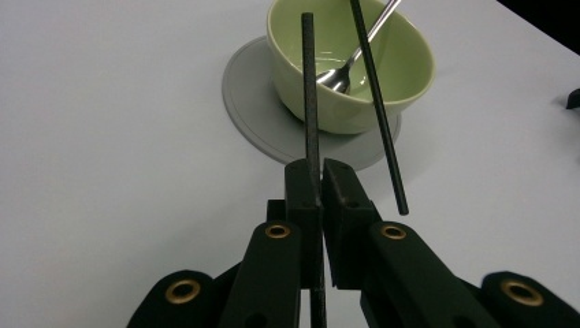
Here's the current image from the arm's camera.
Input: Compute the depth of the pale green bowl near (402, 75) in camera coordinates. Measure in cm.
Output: 23.6 centimeters
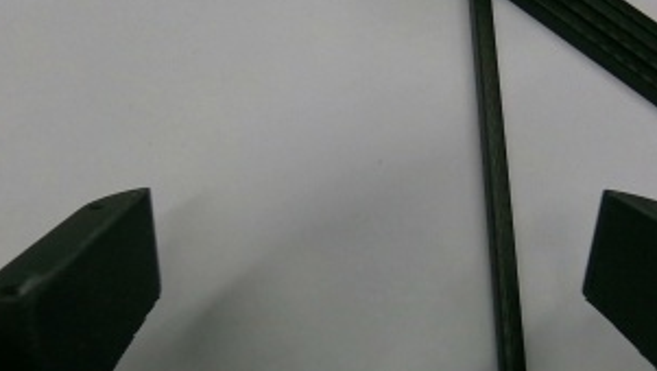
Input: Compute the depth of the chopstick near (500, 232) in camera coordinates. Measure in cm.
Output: 11.6 centimeters
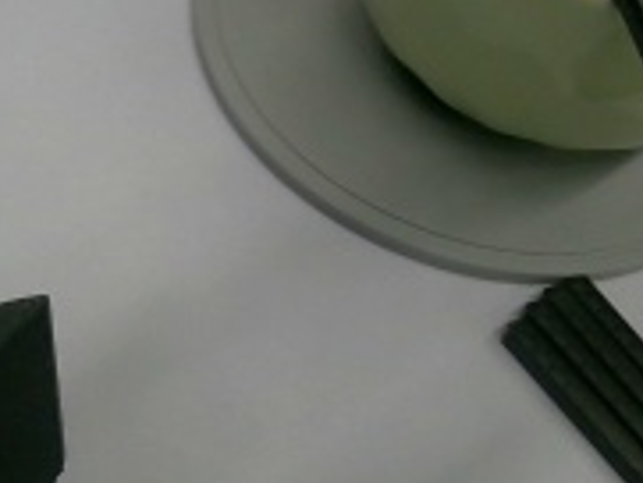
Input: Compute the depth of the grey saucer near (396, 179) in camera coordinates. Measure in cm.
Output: 18.1 centimeters
